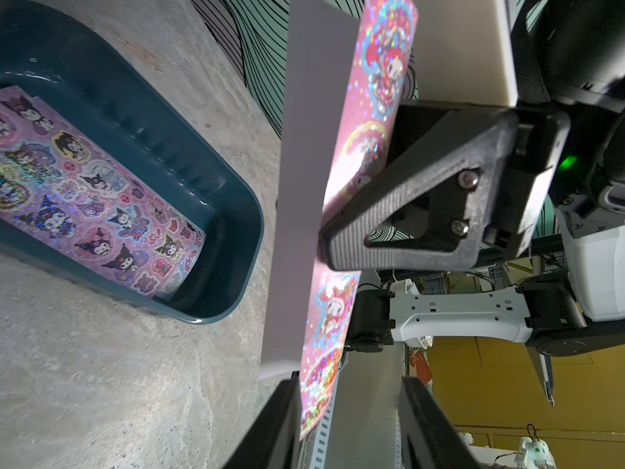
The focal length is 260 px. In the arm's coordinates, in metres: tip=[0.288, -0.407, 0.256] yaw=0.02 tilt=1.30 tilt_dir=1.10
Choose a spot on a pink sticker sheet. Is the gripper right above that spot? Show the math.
Pink sticker sheet: at (57, 188)
Where the gripper would land: (76, 399)
Gap right in the image ≈ -0.074 m
Gap up in the image ≈ 0.136 m
Image right, in the arm's axes = (cos(yaw), sin(yaw)) = (cos(0.02), sin(0.02)) = (1.000, 0.020)
Image up, in the arm's axes = (-sin(yaw), cos(yaw)) = (-0.020, 1.000)
Move = gap right · image right + gap up · image up = -0.074 · (1.000, 0.020) + 0.136 · (-0.020, 1.000) = (-0.077, 0.135) m
Target = tip + move = (0.288, -0.407) + (-0.077, 0.135) = (0.211, -0.272) m
Length of the move = √((-0.077)² + 0.135²) = 0.155 m
Lined up (within 0.02 m)? 0.155 ≥ 0.02, so no
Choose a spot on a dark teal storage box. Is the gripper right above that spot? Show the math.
Dark teal storage box: at (41, 52)
Where the gripper would land: (76, 399)
Gap right in the image ≈ -0.125 m
Gap up in the image ≈ 0.217 m
Image right, in the arm's axes = (cos(yaw), sin(yaw)) = (cos(0.02), sin(0.02)) = (1.000, 0.020)
Image up, in the arm's axes = (-sin(yaw), cos(yaw)) = (-0.020, 1.000)
Move = gap right · image right + gap up · image up = -0.125 · (1.000, 0.020) + 0.217 · (-0.020, 1.000) = (-0.129, 0.214) m
Target = tip + move = (0.288, -0.407) + (-0.129, 0.214) = (0.159, -0.193) m
Length of the move = √((-0.129)² + 0.214²) = 0.250 m
Lined up (within 0.02 m)? 0.250 ≥ 0.02, so no
